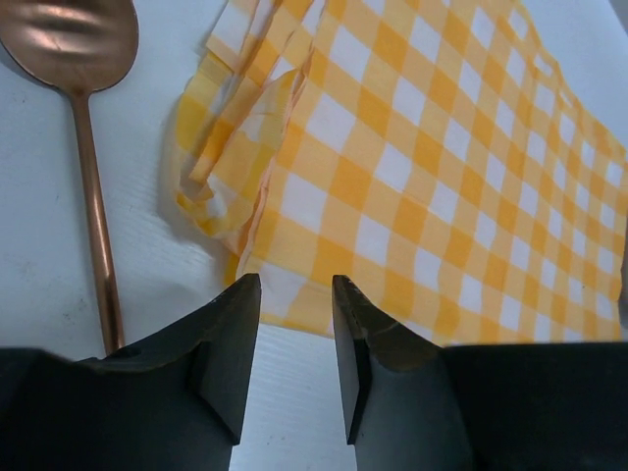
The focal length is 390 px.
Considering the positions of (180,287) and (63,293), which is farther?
(180,287)

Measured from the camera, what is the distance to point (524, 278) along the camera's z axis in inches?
12.63

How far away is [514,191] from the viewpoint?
12.44 inches

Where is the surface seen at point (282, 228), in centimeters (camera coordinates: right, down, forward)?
(-1.7, -0.6, 18.9)

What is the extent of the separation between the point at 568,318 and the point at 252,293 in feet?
1.139

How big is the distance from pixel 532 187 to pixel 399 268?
0.582 ft

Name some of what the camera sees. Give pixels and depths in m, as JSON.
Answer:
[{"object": "copper spoon", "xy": [93, 196], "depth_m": 0.153}]

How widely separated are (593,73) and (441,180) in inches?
13.08

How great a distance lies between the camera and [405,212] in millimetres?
244

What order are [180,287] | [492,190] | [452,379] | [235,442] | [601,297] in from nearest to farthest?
[452,379] < [235,442] < [180,287] < [492,190] < [601,297]

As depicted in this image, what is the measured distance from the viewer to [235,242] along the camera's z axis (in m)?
0.176

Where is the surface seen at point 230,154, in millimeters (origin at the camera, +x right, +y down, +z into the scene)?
(-39, -39, 174)

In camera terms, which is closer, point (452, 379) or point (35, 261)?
point (452, 379)

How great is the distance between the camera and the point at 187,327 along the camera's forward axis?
0.093 m

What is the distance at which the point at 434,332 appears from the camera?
25.2cm

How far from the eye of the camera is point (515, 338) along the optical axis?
308 mm

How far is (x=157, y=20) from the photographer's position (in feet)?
0.571

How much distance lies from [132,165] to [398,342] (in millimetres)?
140
